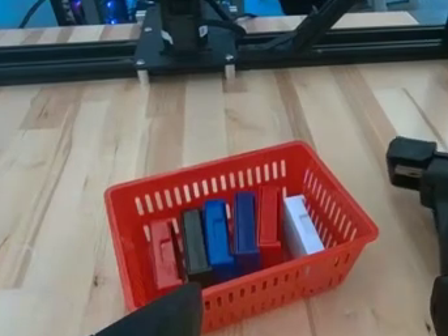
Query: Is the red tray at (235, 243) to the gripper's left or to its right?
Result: left
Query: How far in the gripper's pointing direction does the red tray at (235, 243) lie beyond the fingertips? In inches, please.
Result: Estimated 6.4 inches.
